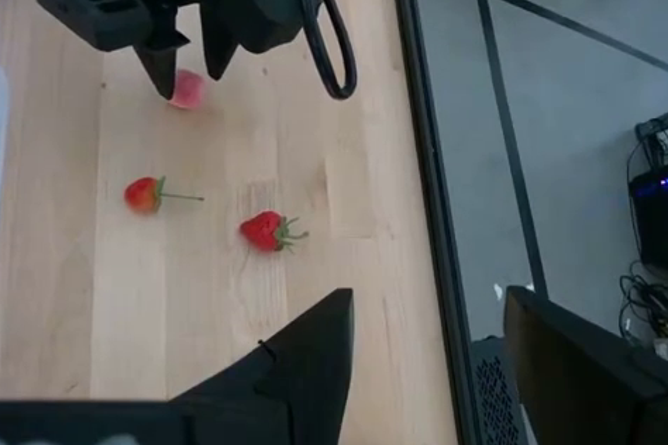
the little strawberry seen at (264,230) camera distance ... 368 mm
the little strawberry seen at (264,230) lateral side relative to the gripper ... Left
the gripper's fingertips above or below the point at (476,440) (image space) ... Above
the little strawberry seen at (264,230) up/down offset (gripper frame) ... 75 mm down
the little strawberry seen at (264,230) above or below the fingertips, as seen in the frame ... Above
